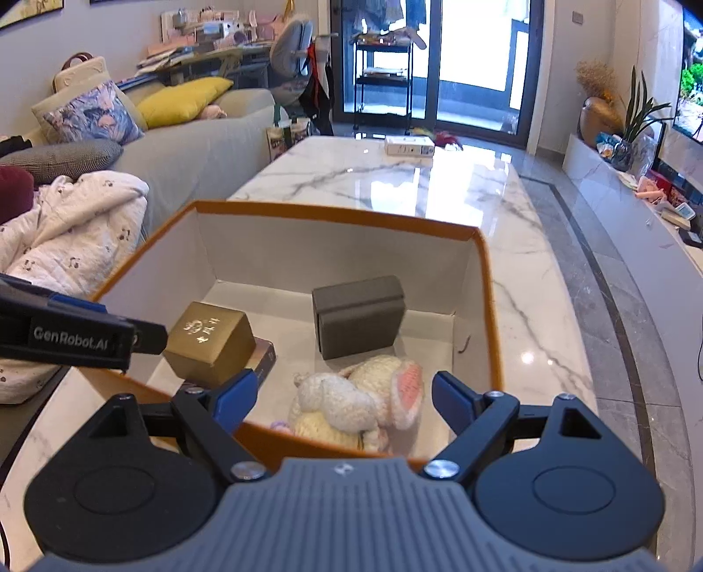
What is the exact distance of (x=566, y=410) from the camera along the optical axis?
0.072 meters

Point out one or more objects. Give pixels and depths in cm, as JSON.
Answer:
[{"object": "marble tabletop", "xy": [396, 176], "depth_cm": 63.6}, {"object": "orange box", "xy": [343, 218], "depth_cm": 29.4}]

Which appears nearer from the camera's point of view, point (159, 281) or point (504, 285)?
point (159, 281)

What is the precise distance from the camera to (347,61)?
2191 mm

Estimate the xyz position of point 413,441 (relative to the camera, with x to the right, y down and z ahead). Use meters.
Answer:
(0.055, 0.116, 0.246)

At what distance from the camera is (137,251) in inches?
9.86

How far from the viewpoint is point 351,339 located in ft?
0.945

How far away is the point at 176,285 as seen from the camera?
316 mm

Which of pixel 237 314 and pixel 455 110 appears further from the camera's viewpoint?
pixel 455 110

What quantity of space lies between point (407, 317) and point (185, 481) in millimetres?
309

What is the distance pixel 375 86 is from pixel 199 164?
1.908 meters

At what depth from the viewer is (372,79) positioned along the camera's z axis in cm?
202.6

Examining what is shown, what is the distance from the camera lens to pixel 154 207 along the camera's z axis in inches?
31.88

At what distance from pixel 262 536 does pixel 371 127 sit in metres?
2.686

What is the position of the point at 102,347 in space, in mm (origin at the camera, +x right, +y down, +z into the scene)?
(-102, 21, 109)

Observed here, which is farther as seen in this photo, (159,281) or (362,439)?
(159,281)

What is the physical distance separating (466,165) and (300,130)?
90.7cm

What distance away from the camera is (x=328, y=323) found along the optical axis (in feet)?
0.860
